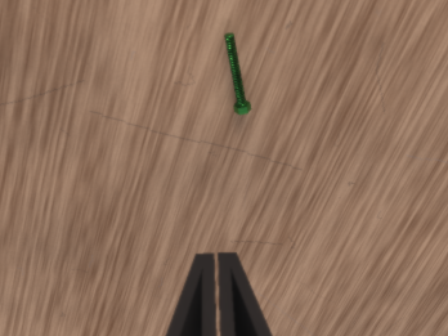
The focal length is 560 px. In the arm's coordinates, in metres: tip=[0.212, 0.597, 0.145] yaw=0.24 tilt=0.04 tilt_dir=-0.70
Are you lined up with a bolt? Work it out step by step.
Bolt: at (236, 75)
Where the gripper would land: (206, 111)
Error right in the picture ≈ 0.008 m
Error up in the picture ≈ 0.013 m
Picture right, in the arm's axes = (cos(yaw), sin(yaw)) = (cos(0.24), sin(0.24)) = (0.971, 0.238)
Picture up, in the arm's axes = (-sin(yaw), cos(yaw)) = (-0.238, 0.971)
Move = error right × picture right + error up × picture up = 0.008 × (0.971, 0.238) + 0.013 × (-0.238, 0.971) = (0.005, 0.015) m
Goal = tip + move = (0.212, 0.597) + (0.005, 0.015) = (0.217, 0.612) m
Distance to move = √(0.005² + 0.015²) = 0.016 m
Lined up (within 0.02 m)? 0.016 < 0.02, so yes
